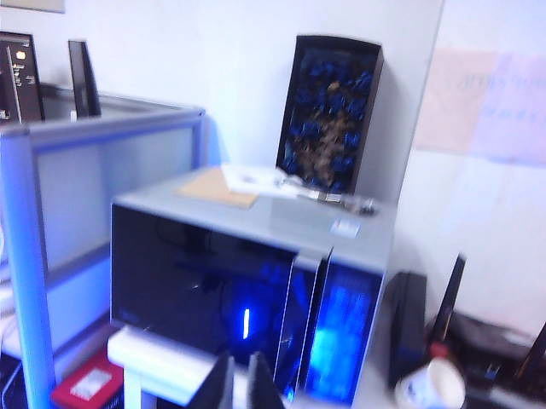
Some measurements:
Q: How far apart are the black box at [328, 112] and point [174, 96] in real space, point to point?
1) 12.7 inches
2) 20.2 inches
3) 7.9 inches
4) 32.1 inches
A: 2)
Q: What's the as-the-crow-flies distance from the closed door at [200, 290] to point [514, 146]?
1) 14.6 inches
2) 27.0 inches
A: 2)
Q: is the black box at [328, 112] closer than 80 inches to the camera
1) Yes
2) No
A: 1)
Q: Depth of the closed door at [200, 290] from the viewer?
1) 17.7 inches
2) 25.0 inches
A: 2)
